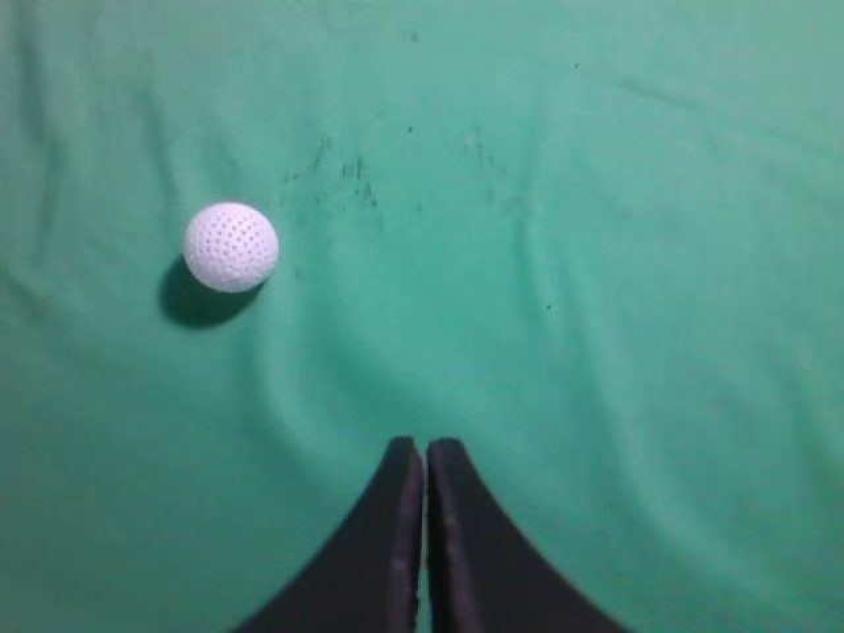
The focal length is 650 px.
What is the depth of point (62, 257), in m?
0.314
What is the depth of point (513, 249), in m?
0.315
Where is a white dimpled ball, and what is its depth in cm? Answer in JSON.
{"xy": [230, 240], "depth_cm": 27.6}
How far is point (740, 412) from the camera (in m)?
0.295
